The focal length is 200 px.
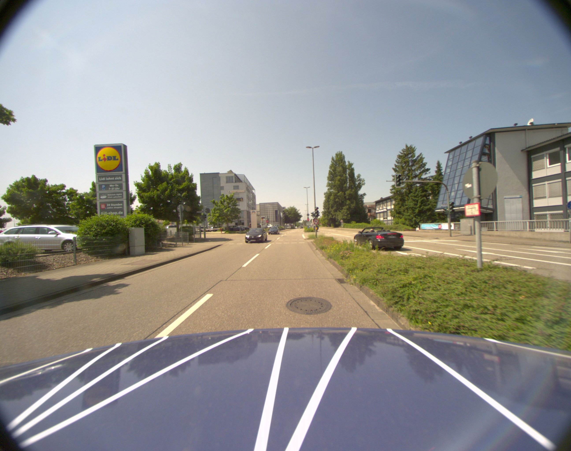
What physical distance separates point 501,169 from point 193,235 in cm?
3859

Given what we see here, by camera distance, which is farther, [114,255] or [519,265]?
[114,255]

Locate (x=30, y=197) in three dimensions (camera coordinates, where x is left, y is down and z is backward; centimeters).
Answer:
(3120, -371, -2443)

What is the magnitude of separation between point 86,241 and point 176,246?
719 centimetres

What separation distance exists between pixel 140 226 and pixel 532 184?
41854 millimetres

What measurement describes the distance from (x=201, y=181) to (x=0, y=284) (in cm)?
6847

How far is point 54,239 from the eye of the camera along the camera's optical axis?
993 centimetres

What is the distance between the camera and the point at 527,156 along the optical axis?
25.3 m

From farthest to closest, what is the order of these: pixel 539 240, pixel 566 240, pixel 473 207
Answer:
1. pixel 539 240
2. pixel 566 240
3. pixel 473 207

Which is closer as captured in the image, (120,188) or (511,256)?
(511,256)

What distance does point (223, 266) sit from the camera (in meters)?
8.56

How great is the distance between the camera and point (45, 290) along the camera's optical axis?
5.42 m

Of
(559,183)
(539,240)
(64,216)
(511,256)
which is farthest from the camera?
(64,216)

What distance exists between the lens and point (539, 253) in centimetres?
1002

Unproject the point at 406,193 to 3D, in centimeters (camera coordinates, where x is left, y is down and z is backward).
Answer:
(-2441, -687, -4086)

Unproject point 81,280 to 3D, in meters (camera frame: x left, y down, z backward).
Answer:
(6.50, 1.66, -6.35)

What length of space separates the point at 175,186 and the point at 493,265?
25821 mm

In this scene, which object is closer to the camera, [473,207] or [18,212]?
[473,207]

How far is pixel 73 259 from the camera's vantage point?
8655 millimetres

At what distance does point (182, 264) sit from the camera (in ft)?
30.5

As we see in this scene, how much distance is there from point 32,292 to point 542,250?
2148cm

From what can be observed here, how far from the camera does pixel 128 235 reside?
10425 mm

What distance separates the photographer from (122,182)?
47.1ft
